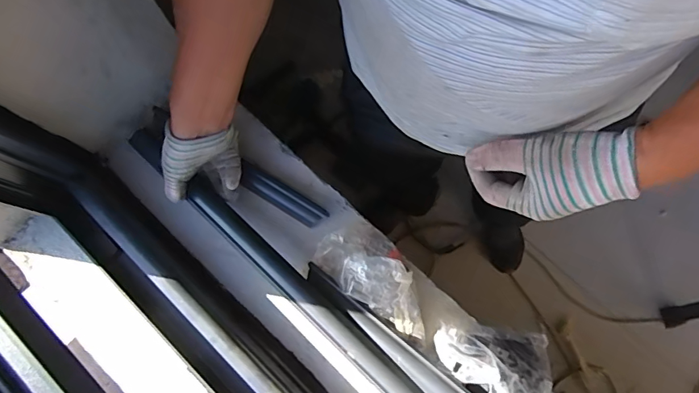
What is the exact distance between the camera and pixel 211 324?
54.1cm

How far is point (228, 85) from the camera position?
0.49 m

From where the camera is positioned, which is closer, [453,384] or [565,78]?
[565,78]

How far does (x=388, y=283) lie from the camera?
546mm

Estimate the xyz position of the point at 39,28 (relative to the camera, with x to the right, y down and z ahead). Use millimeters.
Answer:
(-332, -181, 480)

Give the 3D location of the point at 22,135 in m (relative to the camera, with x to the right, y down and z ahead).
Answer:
(-0.388, -0.072, 0.531)

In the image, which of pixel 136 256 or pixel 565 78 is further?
pixel 136 256

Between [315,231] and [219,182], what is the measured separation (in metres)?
0.15

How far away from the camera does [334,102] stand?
4.943 ft

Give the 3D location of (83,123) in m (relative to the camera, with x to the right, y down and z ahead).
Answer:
(-0.349, -0.096, 0.587)

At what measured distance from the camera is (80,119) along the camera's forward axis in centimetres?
58.1

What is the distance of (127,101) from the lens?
0.61 m

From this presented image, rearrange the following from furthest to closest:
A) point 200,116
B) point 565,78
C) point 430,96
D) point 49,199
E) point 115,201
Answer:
point 115,201 → point 49,199 → point 200,116 → point 430,96 → point 565,78

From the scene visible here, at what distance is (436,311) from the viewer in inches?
23.02

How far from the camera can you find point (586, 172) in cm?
36.0

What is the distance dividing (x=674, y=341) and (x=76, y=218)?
150.1cm

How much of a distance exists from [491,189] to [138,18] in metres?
0.46

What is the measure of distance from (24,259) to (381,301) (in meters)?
0.51

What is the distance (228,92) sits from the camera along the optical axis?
491 millimetres

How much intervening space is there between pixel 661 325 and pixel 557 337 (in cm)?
31.0

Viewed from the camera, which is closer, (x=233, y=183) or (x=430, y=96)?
(x=430, y=96)

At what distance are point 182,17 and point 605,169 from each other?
401mm

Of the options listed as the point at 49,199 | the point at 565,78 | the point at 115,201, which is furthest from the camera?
the point at 115,201
